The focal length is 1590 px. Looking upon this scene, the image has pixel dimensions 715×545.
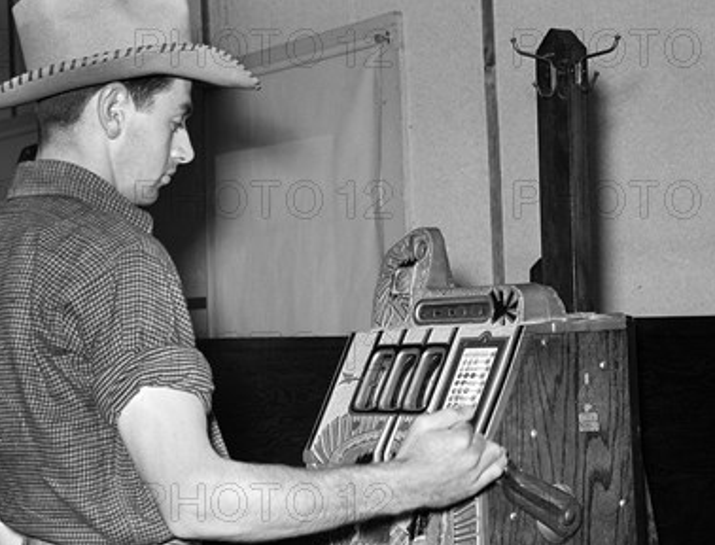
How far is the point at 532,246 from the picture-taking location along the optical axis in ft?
12.5

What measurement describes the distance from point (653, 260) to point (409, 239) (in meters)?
1.17

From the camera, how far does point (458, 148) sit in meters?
3.99

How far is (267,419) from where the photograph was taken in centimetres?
365

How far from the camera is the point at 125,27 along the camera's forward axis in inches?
90.7

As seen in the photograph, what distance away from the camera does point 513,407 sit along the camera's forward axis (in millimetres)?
2295

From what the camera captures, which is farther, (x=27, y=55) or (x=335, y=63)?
(x=335, y=63)

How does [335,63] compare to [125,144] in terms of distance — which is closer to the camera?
[125,144]

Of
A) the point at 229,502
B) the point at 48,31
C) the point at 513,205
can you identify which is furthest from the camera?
the point at 513,205

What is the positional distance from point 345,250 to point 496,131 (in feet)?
2.15

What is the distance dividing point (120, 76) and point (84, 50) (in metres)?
0.09

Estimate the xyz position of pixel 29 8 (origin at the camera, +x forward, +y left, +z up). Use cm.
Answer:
(237, 49, 39)

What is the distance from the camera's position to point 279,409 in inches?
142

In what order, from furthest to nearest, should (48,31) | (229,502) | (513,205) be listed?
(513,205) > (48,31) > (229,502)

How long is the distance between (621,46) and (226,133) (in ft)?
4.96

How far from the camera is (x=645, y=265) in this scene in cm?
364

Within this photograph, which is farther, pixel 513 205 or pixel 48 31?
pixel 513 205

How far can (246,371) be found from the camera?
3.66 meters

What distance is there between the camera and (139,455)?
6.49ft

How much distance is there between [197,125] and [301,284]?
2.33ft

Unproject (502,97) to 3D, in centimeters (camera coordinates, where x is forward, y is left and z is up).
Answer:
(389, -35, 43)

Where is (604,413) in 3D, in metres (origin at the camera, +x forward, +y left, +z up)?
(2.44, -0.38, -0.22)

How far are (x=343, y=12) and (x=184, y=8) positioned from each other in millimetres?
1972
